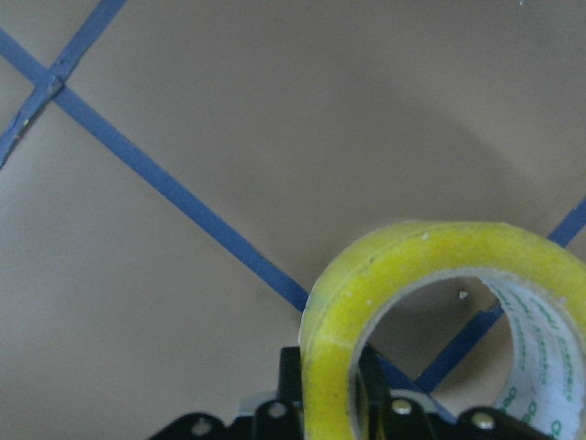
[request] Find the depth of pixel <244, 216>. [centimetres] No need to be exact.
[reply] 21 cm
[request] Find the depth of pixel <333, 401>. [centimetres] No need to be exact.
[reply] 13 cm
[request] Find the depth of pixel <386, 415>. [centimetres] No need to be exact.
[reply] 11 cm
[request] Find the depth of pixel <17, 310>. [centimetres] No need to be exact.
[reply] 22 cm
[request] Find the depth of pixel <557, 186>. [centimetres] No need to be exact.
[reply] 20 cm
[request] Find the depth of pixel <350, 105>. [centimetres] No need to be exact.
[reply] 20 cm
